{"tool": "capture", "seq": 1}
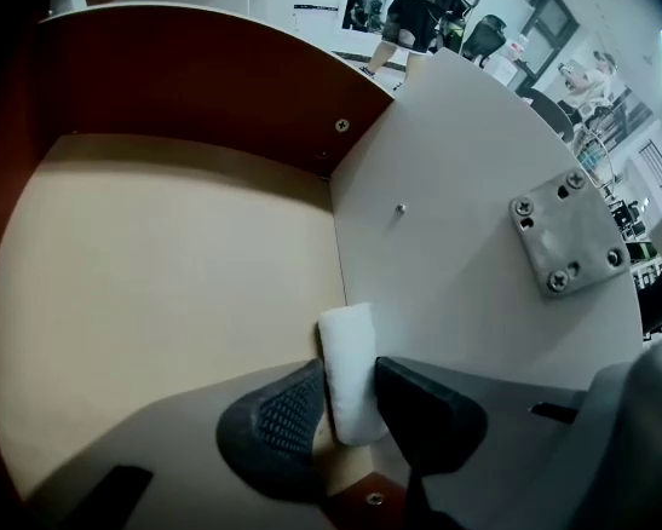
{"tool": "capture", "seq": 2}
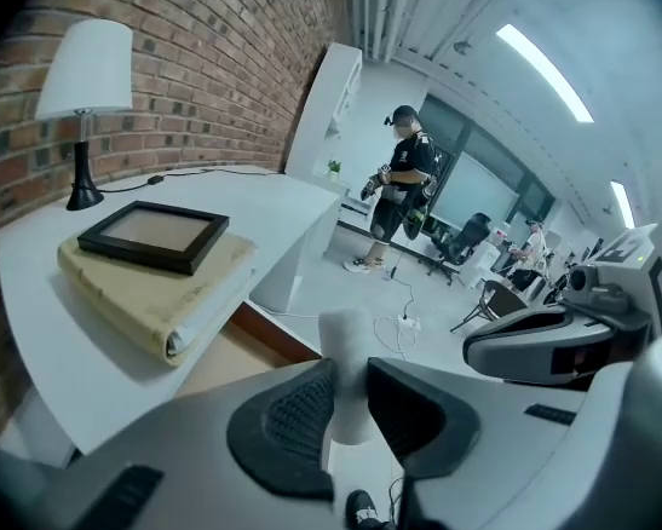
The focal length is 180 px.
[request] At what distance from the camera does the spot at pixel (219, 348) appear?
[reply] 0.359 m
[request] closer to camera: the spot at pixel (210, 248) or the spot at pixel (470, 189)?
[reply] the spot at pixel (210, 248)
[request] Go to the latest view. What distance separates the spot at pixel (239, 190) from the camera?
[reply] 0.556 m
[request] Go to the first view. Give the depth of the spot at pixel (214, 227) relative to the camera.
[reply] 0.117 m
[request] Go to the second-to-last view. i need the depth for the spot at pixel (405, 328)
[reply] 0.097 m
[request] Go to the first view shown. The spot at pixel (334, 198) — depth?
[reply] 0.175 m
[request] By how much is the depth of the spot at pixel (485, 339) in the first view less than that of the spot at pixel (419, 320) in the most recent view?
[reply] 1.474 m
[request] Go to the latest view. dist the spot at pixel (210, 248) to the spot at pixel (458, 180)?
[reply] 3.681 m
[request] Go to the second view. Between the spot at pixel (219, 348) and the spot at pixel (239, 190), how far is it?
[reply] 0.477 m
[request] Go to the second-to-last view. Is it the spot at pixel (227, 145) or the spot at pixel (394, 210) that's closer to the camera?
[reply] the spot at pixel (394, 210)
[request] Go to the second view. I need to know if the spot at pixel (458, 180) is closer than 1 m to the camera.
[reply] no
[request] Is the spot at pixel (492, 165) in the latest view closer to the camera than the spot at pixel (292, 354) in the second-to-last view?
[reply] no
